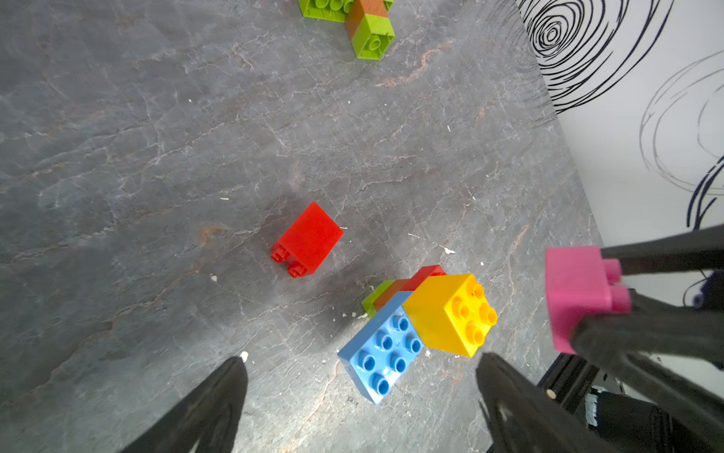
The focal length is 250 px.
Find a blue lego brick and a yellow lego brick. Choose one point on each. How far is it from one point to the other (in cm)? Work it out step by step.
Blue lego brick: at (378, 354), depth ≈ 15.6 cm
Yellow lego brick: at (448, 310), depth ≈ 14.0 cm
Offset in the image plane ≈ 4.8 cm
Depth offset = 15.6 − 14.0 = 1.6 cm
Straight-line distance = √(offset in the image plane² + depth offset²) = √(4.8² + 1.6²) = 5.1 cm
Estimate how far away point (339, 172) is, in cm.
23.5
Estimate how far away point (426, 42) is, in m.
0.339
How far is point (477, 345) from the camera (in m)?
0.142
